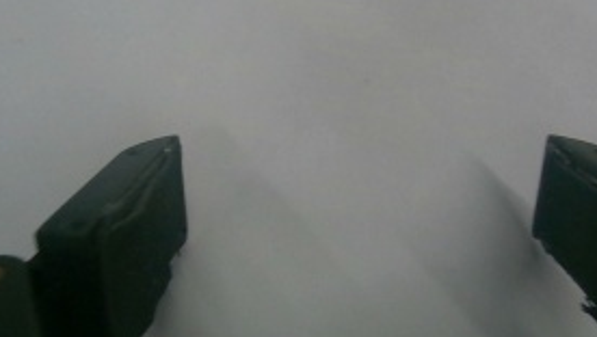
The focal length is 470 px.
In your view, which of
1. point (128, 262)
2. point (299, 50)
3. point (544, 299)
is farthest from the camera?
point (299, 50)

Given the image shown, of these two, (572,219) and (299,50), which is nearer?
(572,219)

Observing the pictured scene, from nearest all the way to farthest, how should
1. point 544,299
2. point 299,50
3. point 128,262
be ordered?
point 128,262, point 544,299, point 299,50

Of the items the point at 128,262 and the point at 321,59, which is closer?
the point at 128,262

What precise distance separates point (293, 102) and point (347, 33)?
27mm

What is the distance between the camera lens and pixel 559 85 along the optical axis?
5.05 inches

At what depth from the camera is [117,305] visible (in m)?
0.069

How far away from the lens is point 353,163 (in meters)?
0.123

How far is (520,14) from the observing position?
0.443 feet

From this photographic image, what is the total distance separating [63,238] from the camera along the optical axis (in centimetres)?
6.4

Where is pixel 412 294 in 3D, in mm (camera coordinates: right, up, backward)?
(27, -30, -114)

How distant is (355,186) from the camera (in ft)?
0.398

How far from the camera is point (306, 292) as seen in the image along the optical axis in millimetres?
114

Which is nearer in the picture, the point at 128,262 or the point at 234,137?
the point at 128,262

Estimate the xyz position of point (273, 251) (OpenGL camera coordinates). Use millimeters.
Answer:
(-6, -20, -117)

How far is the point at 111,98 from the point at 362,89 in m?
0.069

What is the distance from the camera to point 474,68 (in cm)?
13.0

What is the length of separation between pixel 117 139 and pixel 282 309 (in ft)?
0.203

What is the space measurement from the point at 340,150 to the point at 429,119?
0.026m

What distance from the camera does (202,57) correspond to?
0.439 feet

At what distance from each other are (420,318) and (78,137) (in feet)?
0.324

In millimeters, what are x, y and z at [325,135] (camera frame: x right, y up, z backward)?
(7, 9, -126)

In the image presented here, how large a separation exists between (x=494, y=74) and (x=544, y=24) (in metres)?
0.024
